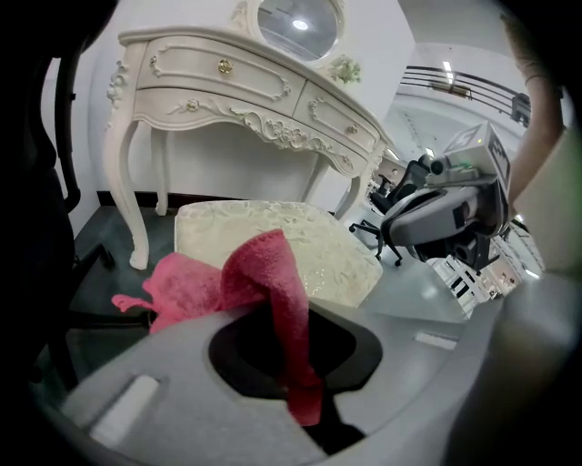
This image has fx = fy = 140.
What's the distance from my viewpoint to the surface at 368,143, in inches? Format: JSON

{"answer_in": 17.4}

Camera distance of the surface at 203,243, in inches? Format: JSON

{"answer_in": 5.6}

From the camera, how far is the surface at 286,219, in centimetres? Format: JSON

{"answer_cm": 24.2}

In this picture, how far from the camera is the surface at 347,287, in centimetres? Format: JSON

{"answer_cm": 17.8}

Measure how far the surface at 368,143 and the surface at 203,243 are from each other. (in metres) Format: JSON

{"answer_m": 0.617}

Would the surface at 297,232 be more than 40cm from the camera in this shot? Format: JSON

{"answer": false}

